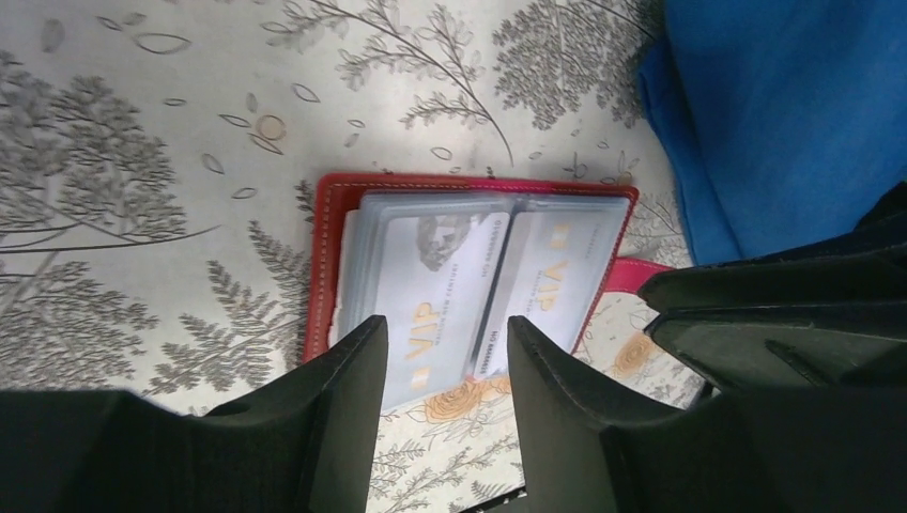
> Stitching this image onto the left end of a panorama, would the blue cloth located at (772, 75) sit nearer the stitch line than the far edge?
yes
> Within the frame, could more equal-width items be lined up side by side to the left of the blue cloth located at (772, 75) than to its right?
yes
